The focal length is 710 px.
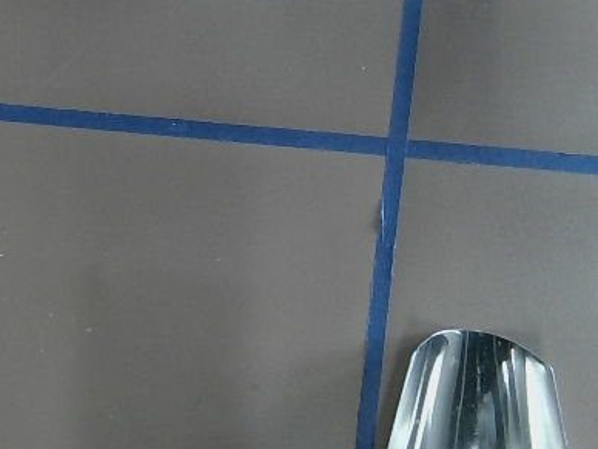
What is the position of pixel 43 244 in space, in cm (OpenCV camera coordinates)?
(-14.5, 1.1, 39.4)

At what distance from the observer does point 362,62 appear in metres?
0.40

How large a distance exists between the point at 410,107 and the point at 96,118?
0.577 feet

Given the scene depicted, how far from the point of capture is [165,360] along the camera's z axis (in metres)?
0.39

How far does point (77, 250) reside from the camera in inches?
15.51

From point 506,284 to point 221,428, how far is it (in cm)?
17.4

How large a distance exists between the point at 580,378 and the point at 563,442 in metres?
0.04

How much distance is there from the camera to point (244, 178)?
397 millimetres

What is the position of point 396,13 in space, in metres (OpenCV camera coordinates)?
(0.053, -0.116, 0.402)

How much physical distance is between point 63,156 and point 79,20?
0.08 meters

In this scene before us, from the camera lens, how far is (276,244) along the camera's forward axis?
1.295 ft

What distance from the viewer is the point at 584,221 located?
39.7 cm

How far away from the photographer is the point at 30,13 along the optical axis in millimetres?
401

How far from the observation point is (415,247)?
39.5cm

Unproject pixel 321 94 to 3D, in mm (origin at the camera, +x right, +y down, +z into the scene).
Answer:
(12, -72, 399)

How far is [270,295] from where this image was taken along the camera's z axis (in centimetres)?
39.3

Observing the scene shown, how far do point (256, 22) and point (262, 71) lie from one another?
0.092 feet

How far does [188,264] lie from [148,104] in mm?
94
